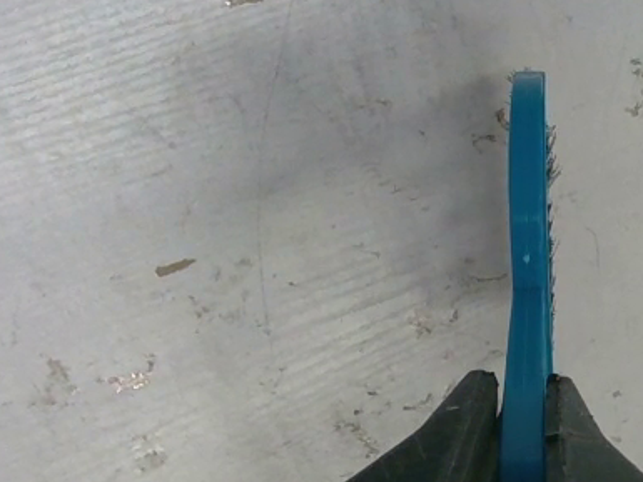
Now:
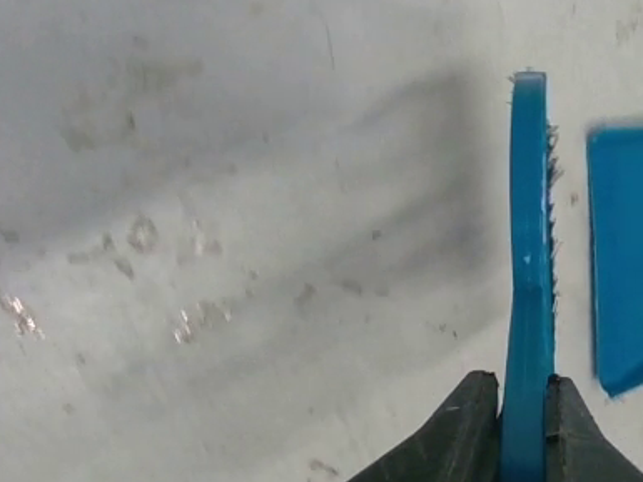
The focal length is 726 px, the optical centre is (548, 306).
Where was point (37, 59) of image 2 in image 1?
[405, 276]
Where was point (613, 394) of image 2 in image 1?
out of view
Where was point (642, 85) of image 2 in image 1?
out of view
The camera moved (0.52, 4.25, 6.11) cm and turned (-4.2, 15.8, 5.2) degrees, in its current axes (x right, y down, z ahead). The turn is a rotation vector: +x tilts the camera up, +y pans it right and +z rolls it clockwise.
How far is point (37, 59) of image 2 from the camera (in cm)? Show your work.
Match in image 1: (405, 276)
Lens distortion: too large to triangulate
Estimated depth ≈ 18.7 cm
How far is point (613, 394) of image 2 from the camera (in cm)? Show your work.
Match in image 1: out of view, so can't triangulate
Estimated depth ≈ 35.9 cm
